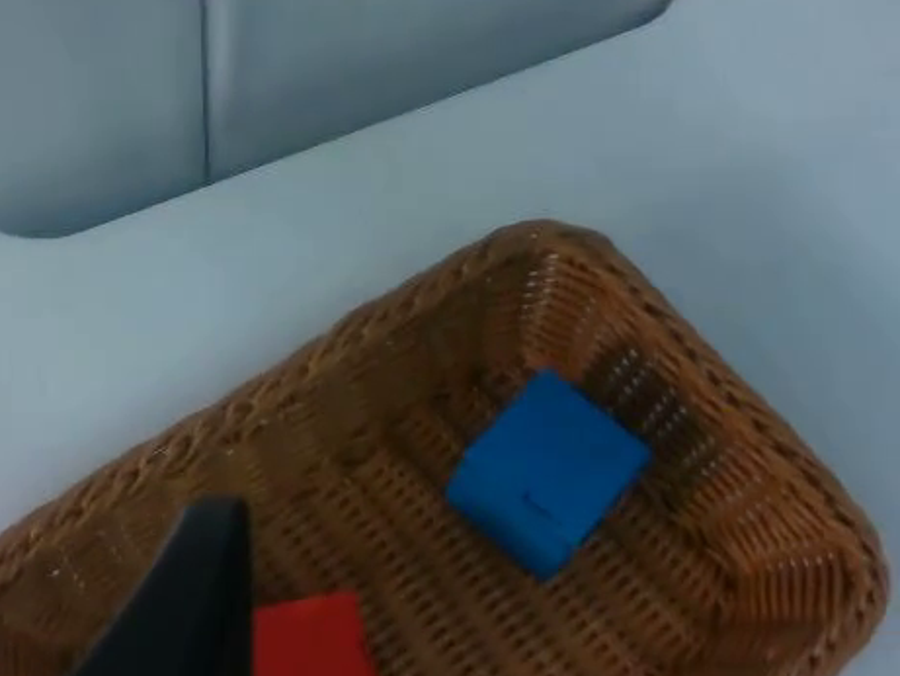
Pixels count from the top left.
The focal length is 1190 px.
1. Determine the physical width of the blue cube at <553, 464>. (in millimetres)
Around 49 millimetres across.
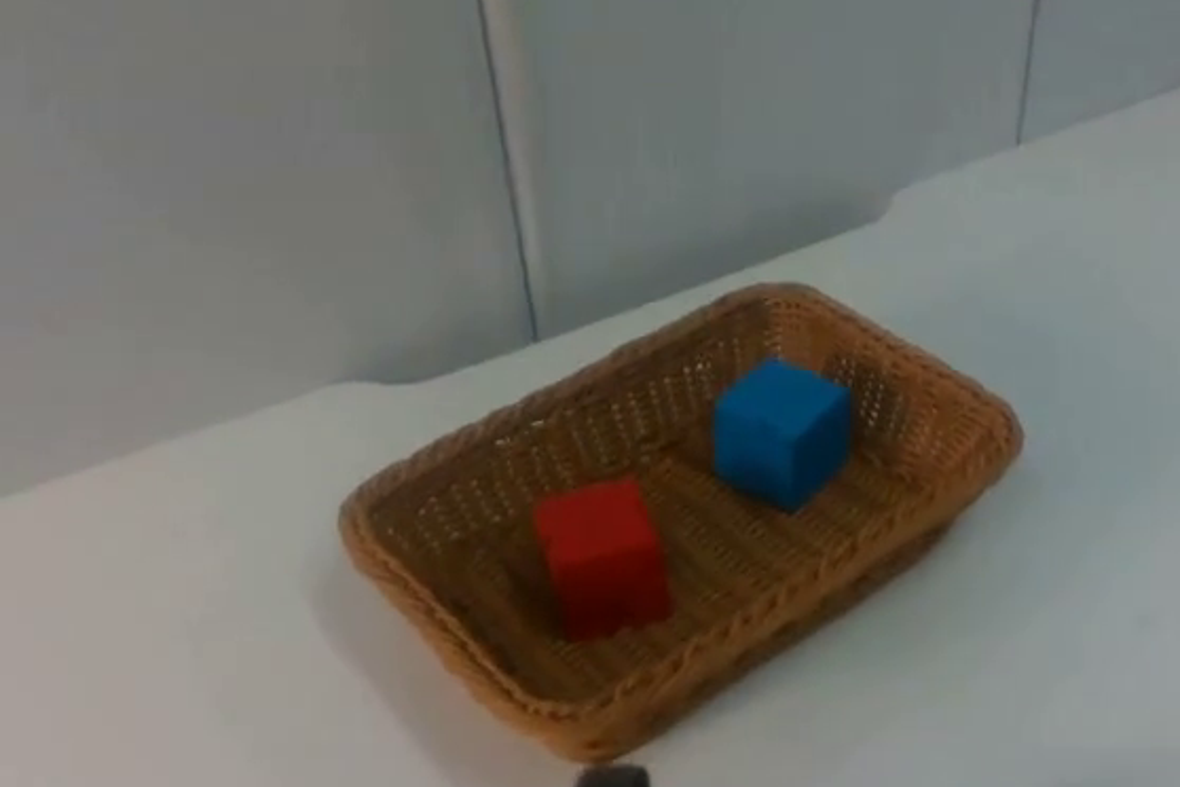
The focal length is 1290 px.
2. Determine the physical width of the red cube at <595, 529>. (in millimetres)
Around 50 millimetres across.
